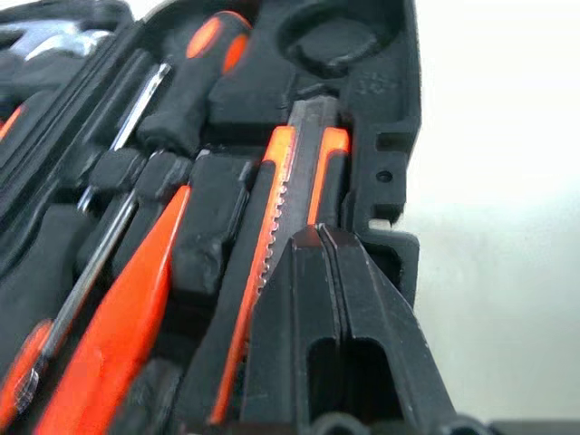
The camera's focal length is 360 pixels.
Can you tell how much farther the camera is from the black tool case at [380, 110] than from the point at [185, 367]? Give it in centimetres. 3 cm behind.
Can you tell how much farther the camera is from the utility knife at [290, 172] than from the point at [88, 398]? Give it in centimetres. 3 cm behind.
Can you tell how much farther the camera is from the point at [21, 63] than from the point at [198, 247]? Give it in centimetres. 8 cm behind.
